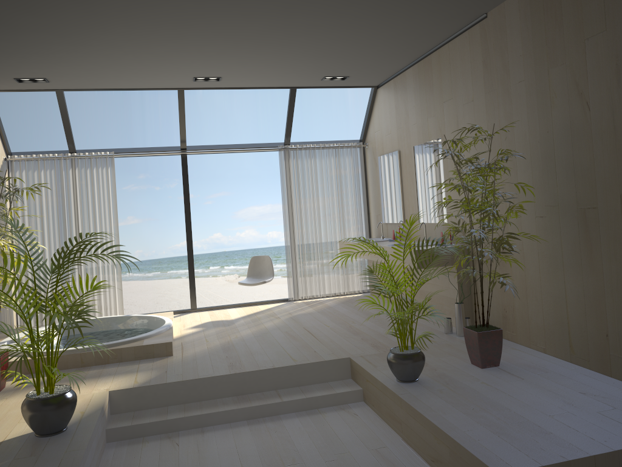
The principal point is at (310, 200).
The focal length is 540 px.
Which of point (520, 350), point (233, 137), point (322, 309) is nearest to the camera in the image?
point (520, 350)

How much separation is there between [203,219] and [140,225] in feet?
6.25

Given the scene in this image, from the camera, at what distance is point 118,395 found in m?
3.90

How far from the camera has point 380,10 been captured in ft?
14.1

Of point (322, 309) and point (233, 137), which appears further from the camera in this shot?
point (233, 137)

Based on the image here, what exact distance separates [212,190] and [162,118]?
2.72 metres

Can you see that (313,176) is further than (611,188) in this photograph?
Yes

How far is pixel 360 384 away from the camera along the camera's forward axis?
162 inches

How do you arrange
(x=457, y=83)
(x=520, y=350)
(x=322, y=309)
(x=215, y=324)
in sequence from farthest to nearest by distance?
(x=322, y=309) > (x=215, y=324) > (x=457, y=83) > (x=520, y=350)

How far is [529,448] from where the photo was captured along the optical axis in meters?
2.55

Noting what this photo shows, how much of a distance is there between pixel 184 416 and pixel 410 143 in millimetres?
3790

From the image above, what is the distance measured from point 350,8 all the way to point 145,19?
1.59 m

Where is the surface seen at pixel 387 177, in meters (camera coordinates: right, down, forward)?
(0.96, -0.29, 6.80)

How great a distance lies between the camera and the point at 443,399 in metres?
3.27

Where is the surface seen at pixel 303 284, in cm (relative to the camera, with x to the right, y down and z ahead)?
(-10, 112, 725)

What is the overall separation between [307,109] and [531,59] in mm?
13798

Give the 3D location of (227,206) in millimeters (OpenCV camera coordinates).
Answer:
(-2683, 168, 17276)

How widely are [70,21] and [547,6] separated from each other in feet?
11.5

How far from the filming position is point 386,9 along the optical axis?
4.28 m

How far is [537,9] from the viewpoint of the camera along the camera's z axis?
3909 mm

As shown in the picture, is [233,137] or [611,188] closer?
[611,188]

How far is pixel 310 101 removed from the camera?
17.6m

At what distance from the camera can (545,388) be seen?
10.9 feet
